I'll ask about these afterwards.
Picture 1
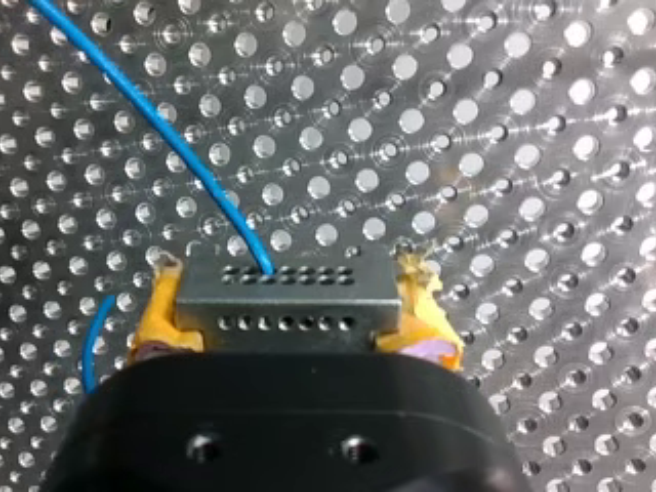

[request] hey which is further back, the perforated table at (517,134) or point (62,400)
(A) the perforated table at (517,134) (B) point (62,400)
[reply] B
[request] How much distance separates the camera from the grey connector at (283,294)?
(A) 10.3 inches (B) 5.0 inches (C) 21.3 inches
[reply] B
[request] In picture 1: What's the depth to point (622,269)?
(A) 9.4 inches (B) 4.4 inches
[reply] A
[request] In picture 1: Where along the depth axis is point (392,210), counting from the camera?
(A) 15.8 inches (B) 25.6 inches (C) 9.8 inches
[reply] C
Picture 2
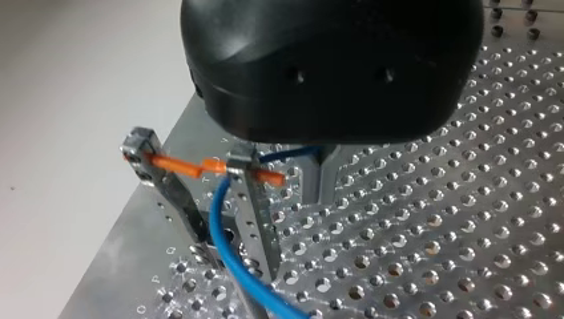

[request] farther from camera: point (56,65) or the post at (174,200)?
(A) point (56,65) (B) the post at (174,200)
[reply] A
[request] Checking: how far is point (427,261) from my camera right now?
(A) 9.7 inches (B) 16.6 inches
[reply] A
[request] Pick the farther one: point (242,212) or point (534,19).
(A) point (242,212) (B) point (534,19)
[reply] B
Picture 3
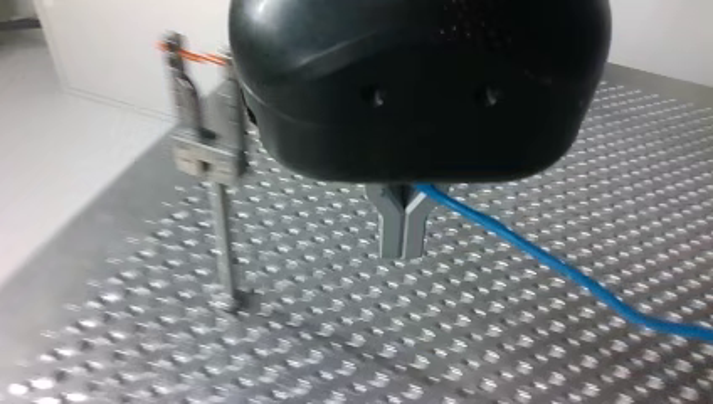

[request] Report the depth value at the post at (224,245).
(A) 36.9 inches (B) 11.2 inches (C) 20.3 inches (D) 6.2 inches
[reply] B
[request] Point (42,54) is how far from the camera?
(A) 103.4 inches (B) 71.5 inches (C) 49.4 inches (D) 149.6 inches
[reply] B
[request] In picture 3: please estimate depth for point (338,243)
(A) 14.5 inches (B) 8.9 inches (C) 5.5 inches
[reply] A
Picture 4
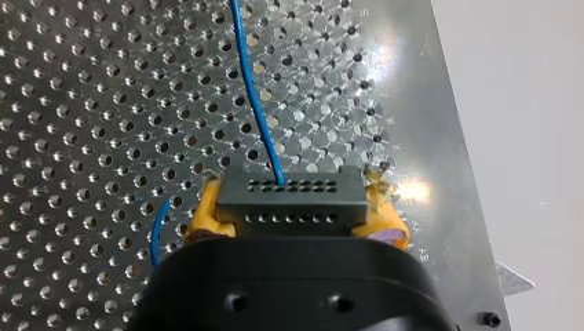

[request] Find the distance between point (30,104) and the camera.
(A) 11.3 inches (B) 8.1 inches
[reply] A
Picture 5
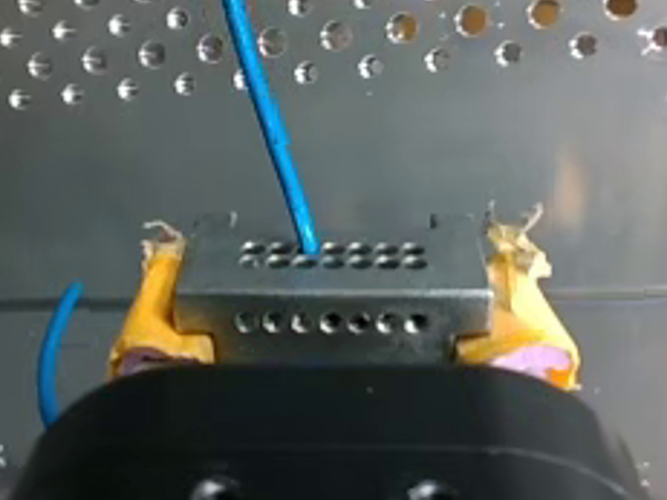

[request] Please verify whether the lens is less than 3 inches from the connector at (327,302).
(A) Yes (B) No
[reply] B
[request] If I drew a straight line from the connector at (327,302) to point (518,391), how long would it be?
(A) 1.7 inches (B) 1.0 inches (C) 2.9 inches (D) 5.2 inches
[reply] A
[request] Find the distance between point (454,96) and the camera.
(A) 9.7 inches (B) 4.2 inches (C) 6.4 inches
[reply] A
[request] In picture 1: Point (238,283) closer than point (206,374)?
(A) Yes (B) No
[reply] B
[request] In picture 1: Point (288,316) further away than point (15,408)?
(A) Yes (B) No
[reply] B
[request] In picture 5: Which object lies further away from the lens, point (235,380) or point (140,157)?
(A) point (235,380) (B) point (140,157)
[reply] B
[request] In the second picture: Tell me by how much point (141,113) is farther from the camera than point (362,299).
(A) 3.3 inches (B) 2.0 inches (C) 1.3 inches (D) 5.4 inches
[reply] D
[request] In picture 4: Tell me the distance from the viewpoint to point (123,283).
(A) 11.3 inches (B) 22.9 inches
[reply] A
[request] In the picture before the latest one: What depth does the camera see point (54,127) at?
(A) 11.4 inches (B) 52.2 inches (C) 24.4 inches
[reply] A
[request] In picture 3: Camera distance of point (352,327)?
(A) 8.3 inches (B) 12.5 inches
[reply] B
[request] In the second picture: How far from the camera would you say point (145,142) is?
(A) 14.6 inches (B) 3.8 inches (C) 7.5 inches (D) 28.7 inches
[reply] B
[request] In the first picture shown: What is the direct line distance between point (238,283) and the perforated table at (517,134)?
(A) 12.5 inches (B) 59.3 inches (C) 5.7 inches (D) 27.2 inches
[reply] C
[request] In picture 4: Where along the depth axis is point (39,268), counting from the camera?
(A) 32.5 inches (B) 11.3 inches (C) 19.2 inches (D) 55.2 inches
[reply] B
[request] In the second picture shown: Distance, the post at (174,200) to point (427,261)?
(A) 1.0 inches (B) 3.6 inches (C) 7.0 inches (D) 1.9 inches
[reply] C
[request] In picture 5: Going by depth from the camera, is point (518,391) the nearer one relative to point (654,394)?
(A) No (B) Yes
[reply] B
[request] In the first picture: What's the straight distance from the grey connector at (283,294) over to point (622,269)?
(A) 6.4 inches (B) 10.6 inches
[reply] A
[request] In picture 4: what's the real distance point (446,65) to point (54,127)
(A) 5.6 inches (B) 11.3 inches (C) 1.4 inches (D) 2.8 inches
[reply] B
